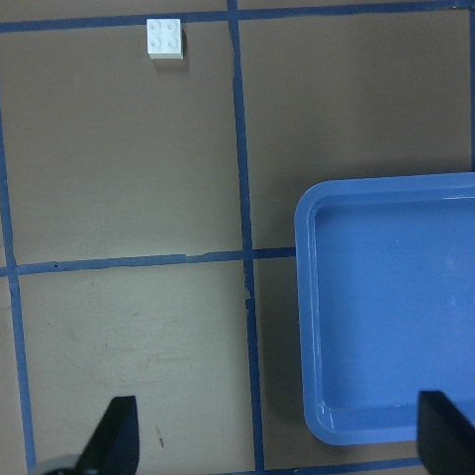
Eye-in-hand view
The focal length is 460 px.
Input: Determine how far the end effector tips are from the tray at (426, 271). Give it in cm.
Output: 37 centimeters
